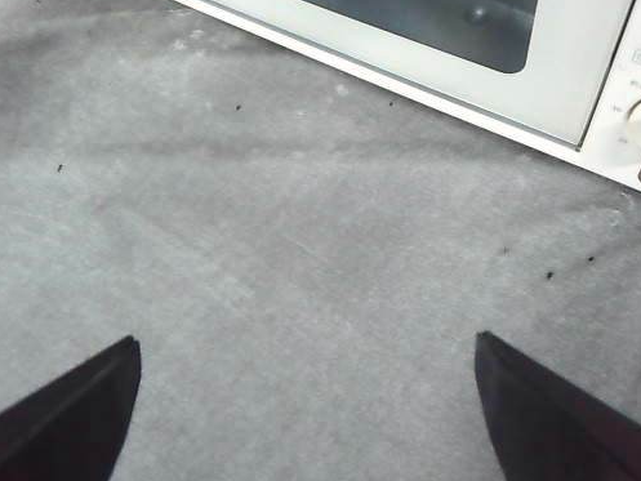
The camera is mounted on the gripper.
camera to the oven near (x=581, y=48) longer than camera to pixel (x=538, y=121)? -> nope
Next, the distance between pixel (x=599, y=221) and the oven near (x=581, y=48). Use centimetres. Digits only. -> 10.9
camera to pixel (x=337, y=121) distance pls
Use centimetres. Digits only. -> 36.3
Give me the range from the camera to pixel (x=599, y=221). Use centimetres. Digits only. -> 30.6
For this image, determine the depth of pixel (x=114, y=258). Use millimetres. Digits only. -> 351
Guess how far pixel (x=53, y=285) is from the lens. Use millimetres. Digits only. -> 350
